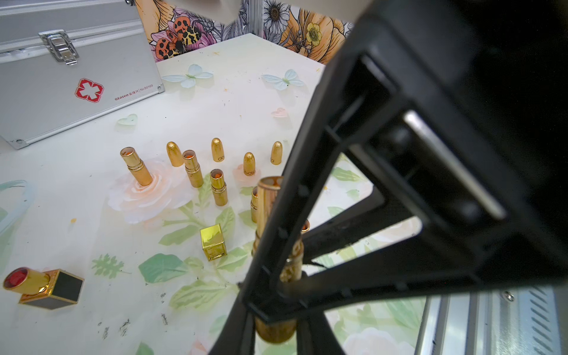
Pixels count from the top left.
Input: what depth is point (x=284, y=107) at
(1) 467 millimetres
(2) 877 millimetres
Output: 1
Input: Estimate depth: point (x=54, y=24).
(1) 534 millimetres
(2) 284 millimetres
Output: 2
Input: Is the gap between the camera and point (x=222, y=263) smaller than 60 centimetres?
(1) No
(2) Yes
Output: 2
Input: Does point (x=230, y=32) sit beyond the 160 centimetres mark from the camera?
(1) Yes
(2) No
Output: 2
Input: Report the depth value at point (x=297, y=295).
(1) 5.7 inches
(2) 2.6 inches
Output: 2
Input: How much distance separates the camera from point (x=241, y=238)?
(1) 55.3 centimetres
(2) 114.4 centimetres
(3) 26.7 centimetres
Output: 3
